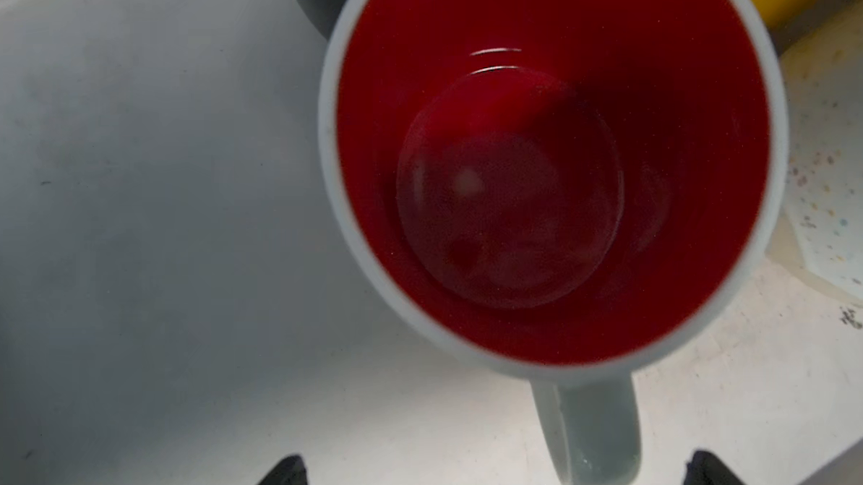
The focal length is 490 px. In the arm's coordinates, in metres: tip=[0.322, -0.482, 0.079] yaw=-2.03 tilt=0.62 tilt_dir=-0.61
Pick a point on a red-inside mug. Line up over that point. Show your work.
Red-inside mug: at (552, 104)
Spot straight below the gripper: (469, 392)
Error right in the picture ≈ 0.023 m
Error up in the picture ≈ 0.082 m
Picture right, in the arm's axes = (cos(yaw), sin(yaw)) = (cos(-2.03), sin(-2.03)) = (-0.443, -0.896)
Picture up, in the arm's axes = (-sin(yaw), cos(yaw)) = (0.896, -0.443)
Move = error right × picture right + error up × picture up = 0.023 × (-0.443, -0.896) + 0.082 × (0.896, -0.443) = (0.063, -0.057) m
Goal = tip + move = (0.322, -0.482) + (0.063, -0.057) = (0.385, -0.539) m
Distance to move = √(0.063² + (-0.057)²) = 0.085 m
Lined up before moving (within 0.02 m)? 0.085 ≥ 0.02, so no
